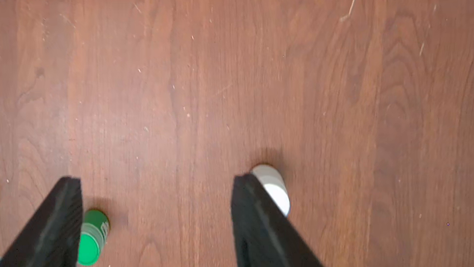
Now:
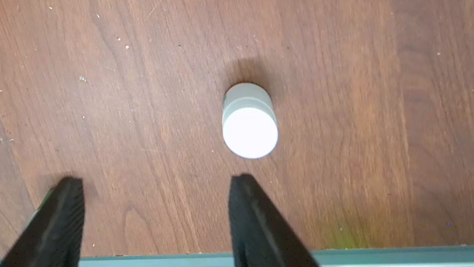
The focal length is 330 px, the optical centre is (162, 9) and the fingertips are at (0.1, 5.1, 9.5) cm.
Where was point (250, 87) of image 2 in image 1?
[271, 169]
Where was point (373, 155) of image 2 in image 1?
[344, 242]
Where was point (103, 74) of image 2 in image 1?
[163, 130]
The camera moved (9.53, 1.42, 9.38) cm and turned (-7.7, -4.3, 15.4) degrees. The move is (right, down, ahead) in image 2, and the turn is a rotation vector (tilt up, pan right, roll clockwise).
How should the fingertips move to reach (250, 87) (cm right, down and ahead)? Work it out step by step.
In image 1: (271, 169)
Lens distortion: small
Corrected for the turn = (271, 169) rotated by (7.7, 4.3, -15.4) degrees = (326, 85)
Shift in x = 326 - 250 = 76 px
Pixels from centre = 326 - 162 = 164 px
Depth = (focal length · move right - pixels from centre · move ahead) / shift = (330 · 9.53 - 164 · 9.38) / 76 = (3144.9 - 1538.32) / 76 = 1606.58 / 76 = 21.1 cm
Right of the camera ≈ 5.7 cm
Down from the camera ≈ 4.7 cm
From the fingertips = (right, down, depth) - fingertips = (5.7, 4.7, 21.1) - (0.1, 5.1, 9.5) = (5.6, -0.4, 11.6) cm
Is that point where the fingertips would close? no
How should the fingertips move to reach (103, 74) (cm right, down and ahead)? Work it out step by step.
In image 1: (163, 130)
Lens distortion: small
Corrected for the turn = (163, 130) rotated by (7.7, 4.3, -15.4) degrees = (212, 75)
Shift in x = 212 - 103 = 109 px
Pixels from centre = 212 - 162 = 50 px
Depth = (focal length · move right - pixels from centre · move ahead) / shift = (330 · 9.53 - 50 · 9.38) / 109 = (3144.9 - 469) / 109 = 2675.9 / 109 = 24.5 cm
Right of the camera ≈ -4.3 cm
Down from the camera ≈ 4.5 cm
From the fingertips = (right, down, depth) - fingertips = (-4.3, 4.5, 24.5) - (0.1, 5.1, 9.5) = (-4.4, -0.6, 15.0) cm
Is that point where the fingertips would close? no
